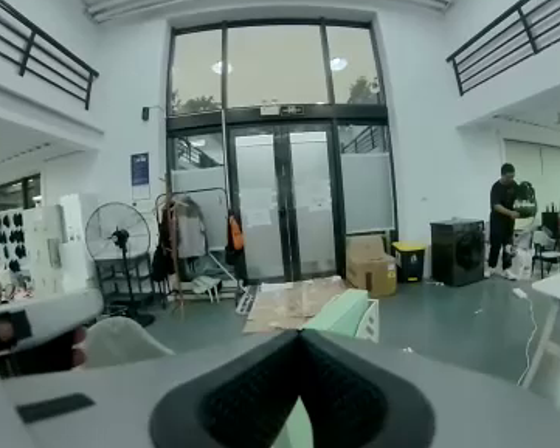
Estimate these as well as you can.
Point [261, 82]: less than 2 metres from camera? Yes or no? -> no
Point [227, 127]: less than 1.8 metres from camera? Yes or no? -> no
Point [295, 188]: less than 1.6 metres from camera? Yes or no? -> no
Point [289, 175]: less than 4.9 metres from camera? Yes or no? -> yes
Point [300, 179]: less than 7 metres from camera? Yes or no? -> yes
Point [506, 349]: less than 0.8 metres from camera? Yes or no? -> no
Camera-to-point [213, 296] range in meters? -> 2.91 metres from the camera.
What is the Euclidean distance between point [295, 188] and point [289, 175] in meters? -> It's about 0.20 metres.
